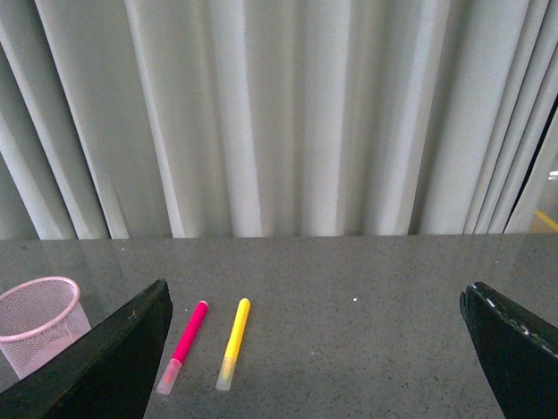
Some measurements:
Estimate the distance from the camera to the pink pen at (x=183, y=344). 43.2 cm
How far is the surface at (x=281, y=26) from me, looking through this camera? 53.8 cm
What's the distance from my viewpoint to the cup at (x=36, y=319)? 40.8 cm
Is the surface at (x=17, y=171) in front of the surface at (x=302, y=396), as seen from the camera? True or false? false
Where along the depth axis is the surface at (x=207, y=123), counting from the camera? 62.3 cm
What's the camera's distance to the surface at (x=328, y=168)? 60.4 cm
Which is closest to the camera between the surface at (x=257, y=278) and the surface at (x=266, y=238)? the surface at (x=257, y=278)
